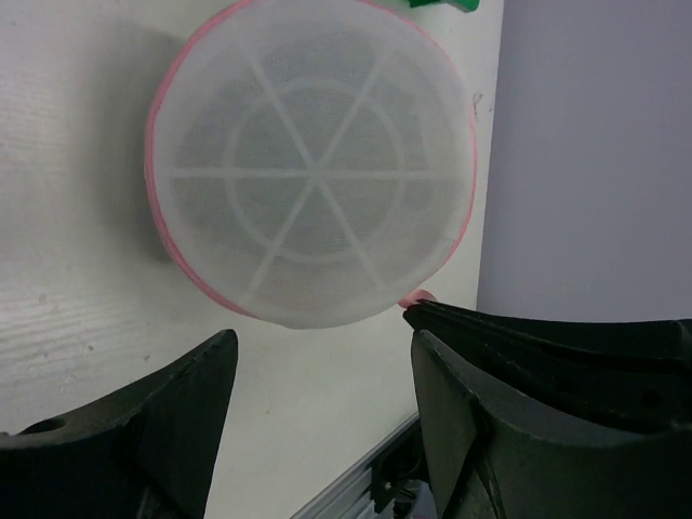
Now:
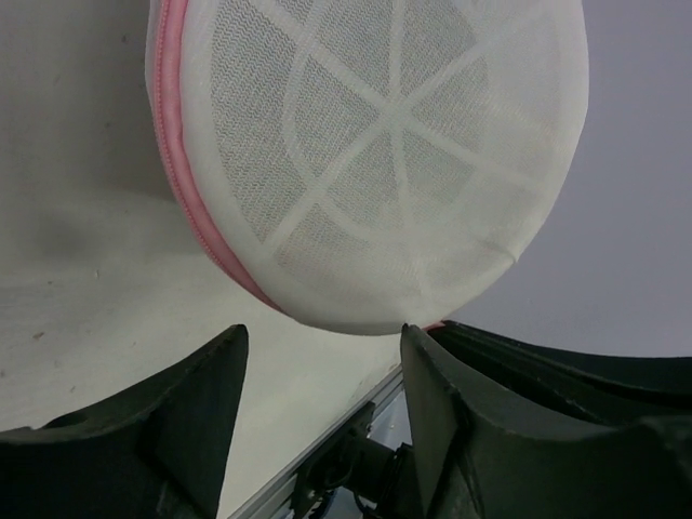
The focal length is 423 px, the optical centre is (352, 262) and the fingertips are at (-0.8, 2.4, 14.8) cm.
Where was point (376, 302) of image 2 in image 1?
[342, 303]
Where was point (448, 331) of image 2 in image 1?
[419, 309]
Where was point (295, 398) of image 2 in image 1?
[351, 398]
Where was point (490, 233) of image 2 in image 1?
[424, 224]
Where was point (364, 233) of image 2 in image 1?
[317, 257]
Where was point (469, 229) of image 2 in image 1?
[406, 228]
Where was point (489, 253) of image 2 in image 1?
[427, 241]
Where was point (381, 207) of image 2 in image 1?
[326, 238]
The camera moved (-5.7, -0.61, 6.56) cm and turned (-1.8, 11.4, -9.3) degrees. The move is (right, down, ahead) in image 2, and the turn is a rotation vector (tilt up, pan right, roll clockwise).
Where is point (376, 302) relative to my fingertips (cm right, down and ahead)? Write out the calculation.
Same point in image 1: (342, 303)
Lens distortion: small
Without the rotation = (342, 303) rotated by (1.8, -11.4, 9.3) degrees = (251, 281)
Parallax in x = 251 - 376 = -125 px
Pixels from centre = 251 - 352 = -101 px
Depth = (focal length * move right - pixels from centre * move ahead) / parallax = (423 * (-5.7) - (-101) * 6.56) / (-125) = (-2411.1 - (-662.56)) / (-125) = -1748.54 / (-125) = 14.0 cm
Right of the camera = (x - centre x) * depth / focal length = (376 - 352) * 14.0 / 423 = 0.8 cm
Down from the camera = (y - centre y) * depth / focal length = (302 - 262) * 14.0 / 423 = 1.3 cm
From the fingertips = (right, down, depth) - fingertips = (0.8, 1.3, 14.0) - (-0.8, 2.4, 14.8) = (1.6, -1.1, -0.8) cm
If I closed now, would that point be between the fingertips? maybe
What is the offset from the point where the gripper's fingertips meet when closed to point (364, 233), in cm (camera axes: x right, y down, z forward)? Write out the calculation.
Same point in image 1: (317, 257)
Lens distortion: small
Without the rotation = (317, 257) rotated by (1.8, -11.4, 9.3) degrees = (232, 230)
Parallax in x = 232 - 364 = -132 px
Pixels from centre = 232 - 352 = -120 px
Depth = (focal length * move right - pixels from centre * move ahead) / parallax = (423 * (-5.7) - (-120) * 6.56) / (-132) = (-2411.1 - (-787.2)) / (-132) = -1623.9 / (-132) = 12.3 cm
Right of the camera = (x - centre x) * depth / focal length = (364 - 352) * 12.3 / 423 = 0.3 cm
Down from the camera = (y - centre y) * depth / focal length = (233 - 262) * 12.3 / 423 = -0.8 cm
From the fingertips = (right, down, depth) - fingertips = (0.3, -0.8, 12.3) - (-0.8, 2.4, 14.8) = (1.1, -3.2, -2.5) cm
If I closed now, would that point be between the fingertips? no
